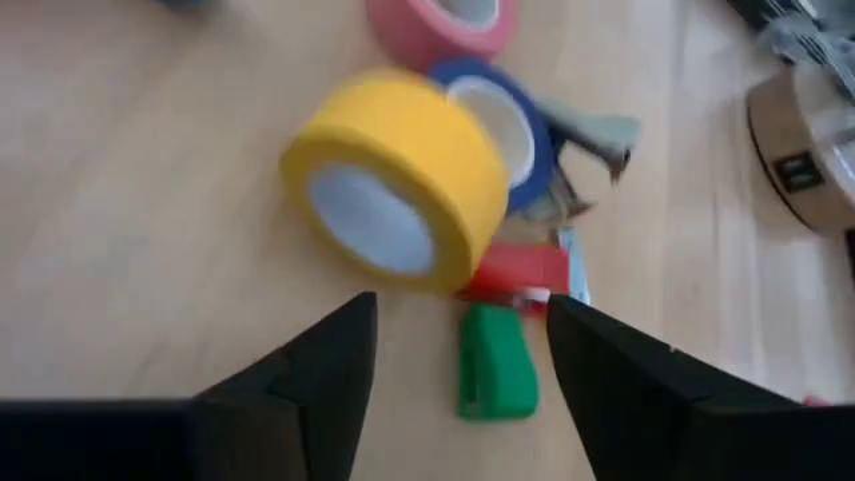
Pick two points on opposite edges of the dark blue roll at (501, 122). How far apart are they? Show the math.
Actual size ≈ 6.0 cm
Endpoints: (465, 58), (542, 194)
Size in the image = √((542 − 465)² + (194 − 58)²) = 156 px
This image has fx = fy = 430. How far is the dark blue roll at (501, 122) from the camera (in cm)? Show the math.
Distance from the camera = focal length × actual size / size in the image = 430 × 6.0 / 156 = 16.5 cm
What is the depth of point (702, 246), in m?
0.256
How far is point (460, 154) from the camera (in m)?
0.102
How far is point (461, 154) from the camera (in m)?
0.102
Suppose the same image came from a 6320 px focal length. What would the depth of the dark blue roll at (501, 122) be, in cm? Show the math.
Distance from the camera = focal length × actual size / size in the image = 6320 × 6.0 / 156 = 243.1 cm
